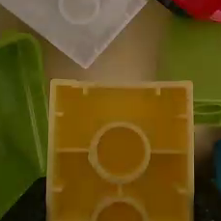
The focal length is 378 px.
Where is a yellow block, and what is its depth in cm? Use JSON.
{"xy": [120, 183], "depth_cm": 8.0}
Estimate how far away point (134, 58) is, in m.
0.146
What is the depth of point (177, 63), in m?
0.123
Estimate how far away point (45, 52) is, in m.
0.145
